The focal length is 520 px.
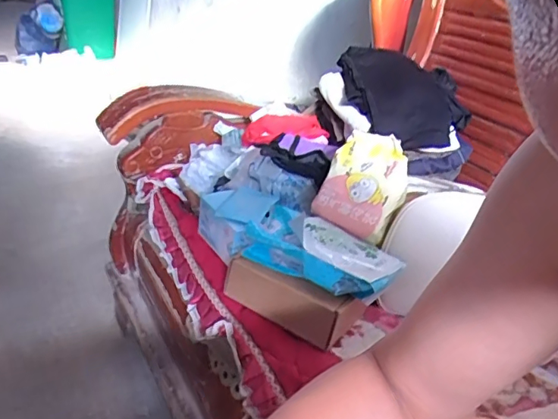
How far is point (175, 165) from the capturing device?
1.123 metres

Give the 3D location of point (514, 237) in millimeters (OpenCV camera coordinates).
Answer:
(128, 15, 281)

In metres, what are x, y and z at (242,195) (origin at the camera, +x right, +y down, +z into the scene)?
(-0.065, -0.025, 0.905)

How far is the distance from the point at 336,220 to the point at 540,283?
0.546m

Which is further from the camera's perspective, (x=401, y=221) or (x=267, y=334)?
(x=401, y=221)

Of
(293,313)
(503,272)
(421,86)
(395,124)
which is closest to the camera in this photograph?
(503,272)

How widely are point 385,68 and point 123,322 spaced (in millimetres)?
839

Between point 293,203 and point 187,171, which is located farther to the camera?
point 187,171

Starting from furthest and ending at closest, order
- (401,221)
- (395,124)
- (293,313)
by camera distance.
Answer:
(395,124) → (401,221) → (293,313)

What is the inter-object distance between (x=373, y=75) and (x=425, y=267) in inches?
16.78

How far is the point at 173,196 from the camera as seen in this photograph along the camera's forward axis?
1.054m

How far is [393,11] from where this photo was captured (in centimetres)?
122.6

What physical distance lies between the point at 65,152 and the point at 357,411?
230.5cm

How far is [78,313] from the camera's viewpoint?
1.408 m

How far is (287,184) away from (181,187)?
0.900 ft

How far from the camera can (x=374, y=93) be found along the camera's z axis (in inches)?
38.70

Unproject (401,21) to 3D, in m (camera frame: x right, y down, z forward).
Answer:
(0.296, -0.454, 1.248)

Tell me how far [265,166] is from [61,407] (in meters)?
0.649

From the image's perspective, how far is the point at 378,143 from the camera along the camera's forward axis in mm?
838

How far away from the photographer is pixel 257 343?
27.21 inches

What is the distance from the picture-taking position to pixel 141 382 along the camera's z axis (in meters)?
1.095

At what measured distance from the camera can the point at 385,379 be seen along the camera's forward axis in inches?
14.38

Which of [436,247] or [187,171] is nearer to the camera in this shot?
[436,247]
